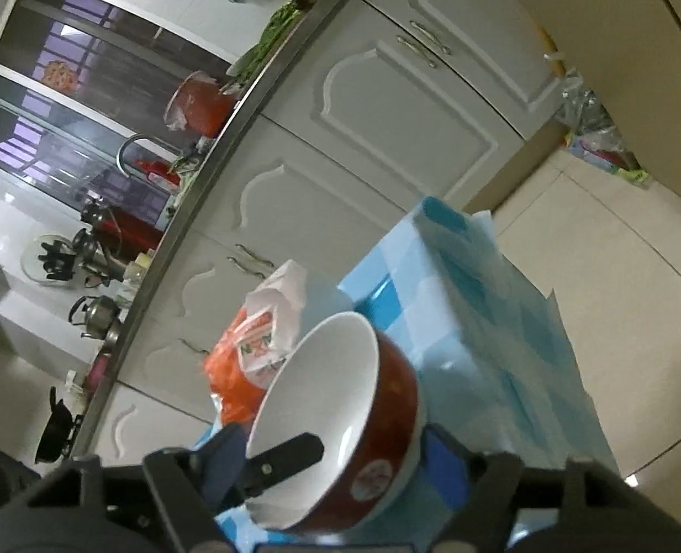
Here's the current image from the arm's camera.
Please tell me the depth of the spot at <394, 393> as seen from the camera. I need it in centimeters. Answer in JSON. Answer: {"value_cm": 13.4}
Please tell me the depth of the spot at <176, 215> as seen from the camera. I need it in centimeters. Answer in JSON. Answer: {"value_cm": 105.7}
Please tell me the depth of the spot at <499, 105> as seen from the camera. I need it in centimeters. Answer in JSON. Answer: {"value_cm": 95.2}
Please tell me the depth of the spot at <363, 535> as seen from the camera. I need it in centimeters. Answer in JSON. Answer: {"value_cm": 15.3}
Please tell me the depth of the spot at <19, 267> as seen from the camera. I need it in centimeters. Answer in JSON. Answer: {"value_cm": 152.4}
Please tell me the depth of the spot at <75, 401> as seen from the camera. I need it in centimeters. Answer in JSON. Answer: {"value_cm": 145.0}
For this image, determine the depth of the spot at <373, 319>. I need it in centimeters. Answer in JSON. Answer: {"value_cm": 28.5}
